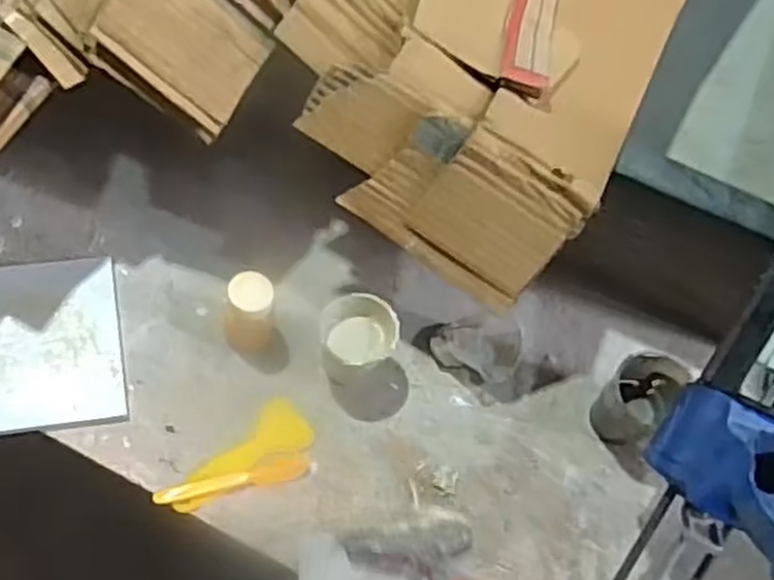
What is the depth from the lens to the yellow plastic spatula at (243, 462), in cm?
63.2
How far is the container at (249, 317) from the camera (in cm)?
64.1
